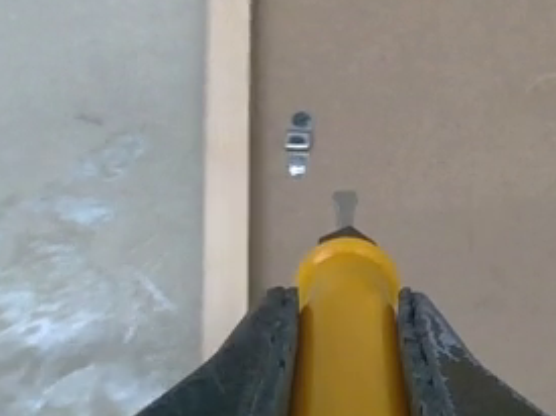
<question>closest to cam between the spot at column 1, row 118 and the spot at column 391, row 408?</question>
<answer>For the spot at column 1, row 118 versus the spot at column 391, row 408, closer to the camera is the spot at column 391, row 408.</answer>
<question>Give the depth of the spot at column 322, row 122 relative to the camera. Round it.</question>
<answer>The distance between the lens and the spot at column 322, row 122 is 31 centimeters.</answer>
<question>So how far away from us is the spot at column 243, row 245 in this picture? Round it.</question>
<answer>The spot at column 243, row 245 appears at a camera distance of 31 centimeters.</answer>
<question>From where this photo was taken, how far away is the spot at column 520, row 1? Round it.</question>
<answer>The camera sees the spot at column 520, row 1 at a depth of 31 centimeters.</answer>
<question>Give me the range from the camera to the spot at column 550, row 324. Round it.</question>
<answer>The scene depth at the spot at column 550, row 324 is 29 centimeters.</answer>
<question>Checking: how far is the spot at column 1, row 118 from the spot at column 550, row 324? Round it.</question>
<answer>Taking depth into account, the spot at column 1, row 118 and the spot at column 550, row 324 are 21 centimeters apart.</answer>
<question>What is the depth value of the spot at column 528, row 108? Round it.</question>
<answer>From the lens, the spot at column 528, row 108 is about 30 centimeters away.</answer>
